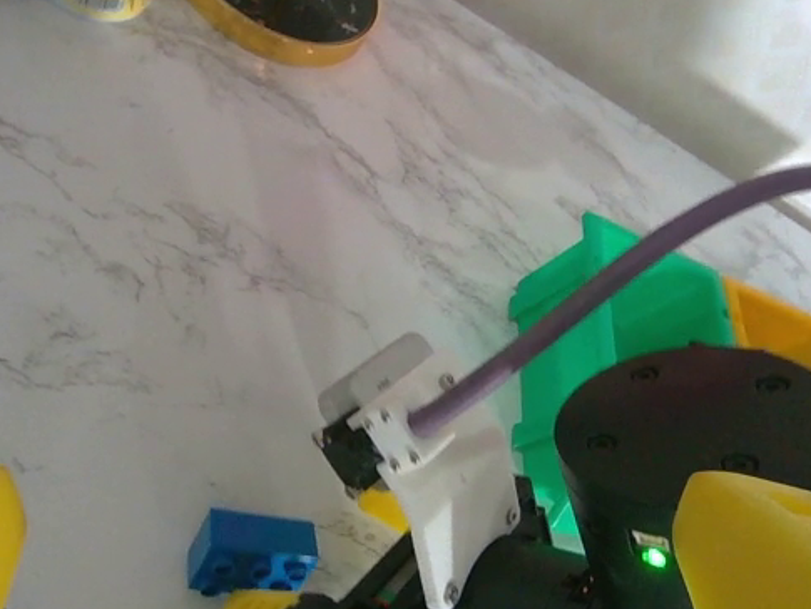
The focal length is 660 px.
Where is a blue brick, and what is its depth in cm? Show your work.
Pixel: (251, 551)
Endpoints: (190, 548), (314, 567)
Span in pixels = √((314 − 190)² + (567 − 548)²) = 125 px
Real span ≈ 5.5 cm
Distance = focal length × real span / span in pixels = 660 × 5.5 / 125 = 29.0 cm
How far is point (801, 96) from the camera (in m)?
0.616
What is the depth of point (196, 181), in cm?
37.1
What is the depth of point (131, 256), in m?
0.334
